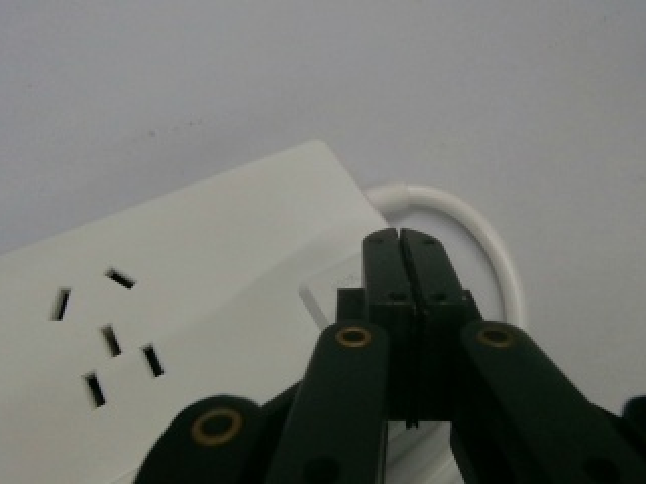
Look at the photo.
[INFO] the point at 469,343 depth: 6.8 centimeters
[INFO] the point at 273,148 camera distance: 16.9 centimeters
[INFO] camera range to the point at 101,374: 10.0 centimeters
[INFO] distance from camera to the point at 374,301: 8.0 centimeters
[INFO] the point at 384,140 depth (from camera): 17.6 centimeters
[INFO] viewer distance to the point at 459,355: 7.1 centimeters
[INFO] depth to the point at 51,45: 18.8 centimeters
